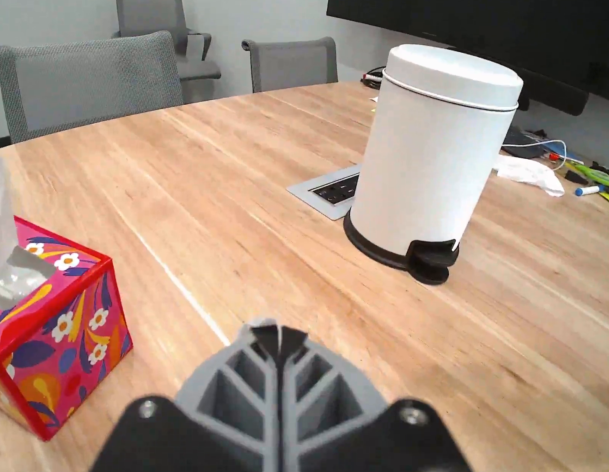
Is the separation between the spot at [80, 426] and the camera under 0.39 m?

yes

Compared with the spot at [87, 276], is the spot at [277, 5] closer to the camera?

no

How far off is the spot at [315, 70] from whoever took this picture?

~1.38 m

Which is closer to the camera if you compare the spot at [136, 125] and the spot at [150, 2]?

the spot at [136, 125]

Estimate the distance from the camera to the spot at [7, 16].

~1.70 m

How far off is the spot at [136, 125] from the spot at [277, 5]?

~1.38 m

